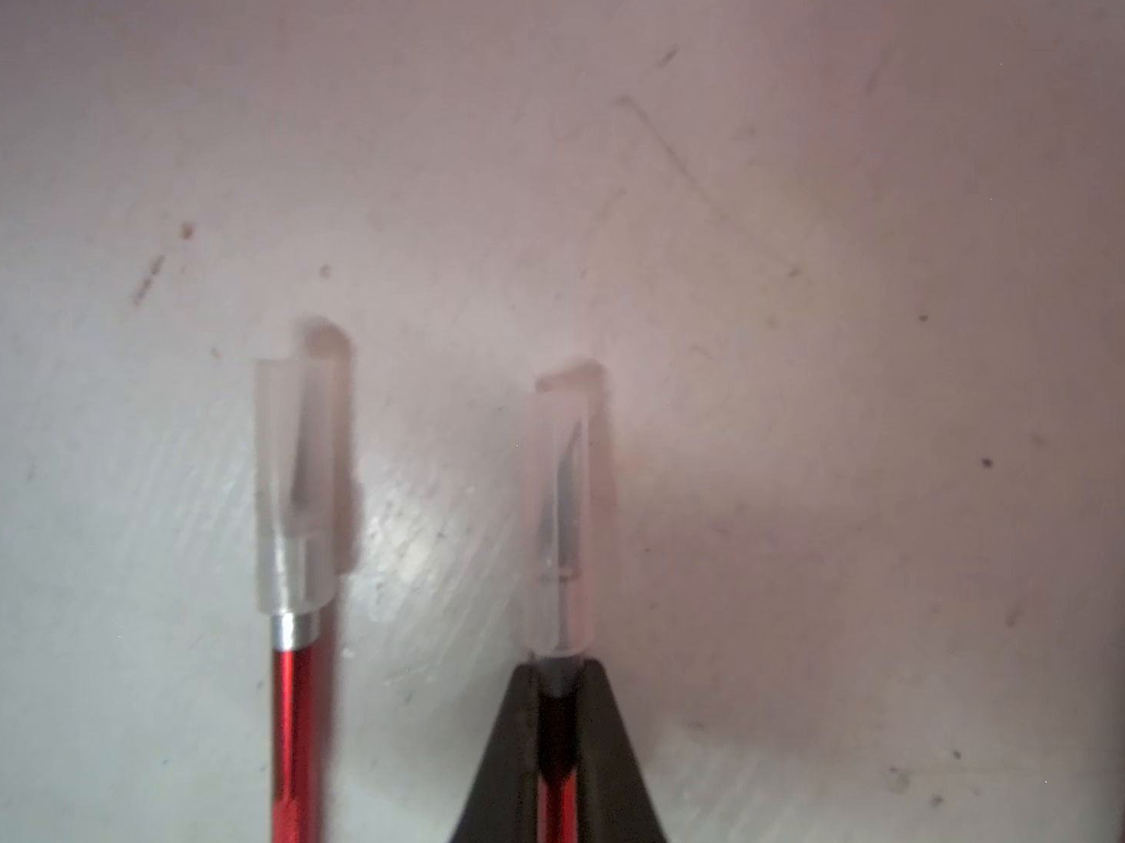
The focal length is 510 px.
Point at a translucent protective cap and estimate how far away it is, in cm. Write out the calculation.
Pixel: (295, 382)
Edge pixels: (295, 613), (296, 359)
Size in the image = sqrt((296 - 295)^2 + (613 - 359)^2) = 254 px
Physical size: about 4.4 cm
Depth = focal length * physical size / size in the image = 510 * 4.4 / 254 = 8.8 cm
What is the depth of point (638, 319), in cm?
8.9
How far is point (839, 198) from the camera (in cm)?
8.7
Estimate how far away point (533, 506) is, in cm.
9.3
